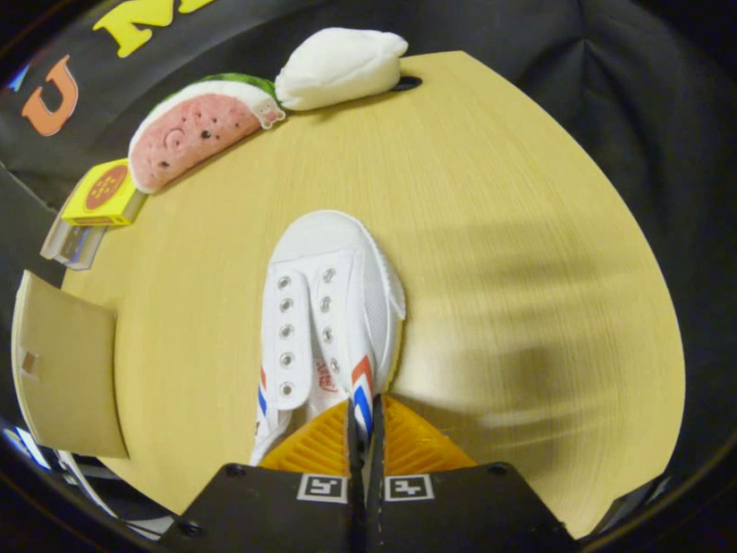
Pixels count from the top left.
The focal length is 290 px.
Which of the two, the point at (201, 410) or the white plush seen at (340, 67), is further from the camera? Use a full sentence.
Between the point at (201, 410) and the white plush seen at (340, 67), the one lying at greater depth is the white plush seen at (340, 67).
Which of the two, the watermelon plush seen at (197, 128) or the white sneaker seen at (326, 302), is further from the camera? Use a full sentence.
Between the watermelon plush seen at (197, 128) and the white sneaker seen at (326, 302), the one lying at greater depth is the watermelon plush.
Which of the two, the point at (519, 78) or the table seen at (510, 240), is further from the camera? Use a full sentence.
Between the point at (519, 78) and the table seen at (510, 240), the one lying at greater depth is the point at (519, 78).
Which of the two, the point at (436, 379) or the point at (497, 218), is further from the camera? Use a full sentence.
Between the point at (436, 379) and the point at (497, 218), the one lying at greater depth is the point at (497, 218).
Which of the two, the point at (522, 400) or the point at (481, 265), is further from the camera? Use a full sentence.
Between the point at (522, 400) and the point at (481, 265), the one lying at greater depth is the point at (481, 265).
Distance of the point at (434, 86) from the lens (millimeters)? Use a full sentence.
The range from the camera to the point at (434, 86) is 302 millimeters.
